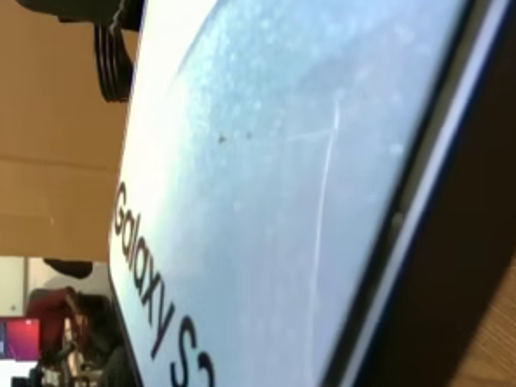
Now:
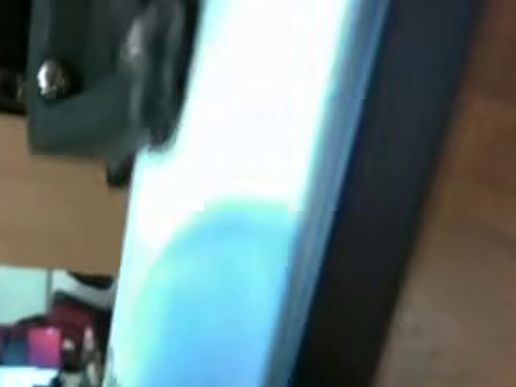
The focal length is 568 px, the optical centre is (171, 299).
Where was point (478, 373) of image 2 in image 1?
[483, 348]
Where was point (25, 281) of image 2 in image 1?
[1, 272]
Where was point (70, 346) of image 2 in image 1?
[49, 337]
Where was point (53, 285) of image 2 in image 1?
[30, 276]
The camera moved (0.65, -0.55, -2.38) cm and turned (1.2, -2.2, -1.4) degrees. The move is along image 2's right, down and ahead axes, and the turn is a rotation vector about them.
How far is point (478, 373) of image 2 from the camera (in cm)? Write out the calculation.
In image 1: (483, 348)
Lens distortion: small
Corrected for the turn = (483, 348) rotated by (-1.2, 2.2, 1.4) degrees = (511, 369)
Parallax in x = 511 − 478 = 33 px
Pixels from centre = 511 − 171 = 340 px
Depth = (focal length × move right − pixels from centre × move ahead) / parallax = (568 × 0.65 − 340 × (-2.38)) / 33 = (369.2 − (-809.2)) / 33 = 1178.4 / 33 = 35.7 cm
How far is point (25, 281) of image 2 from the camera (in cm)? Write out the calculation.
In image 1: (1, 272)
Lens distortion: small
Corrected for the turn = (1, 272) rotated by (-1.2, 2.2, 1.4) degrees = (25, 280)
Parallax in y = 280 − 281 = -1 px, too small to triangulate
Estimated depth ≈ 348.1 cm
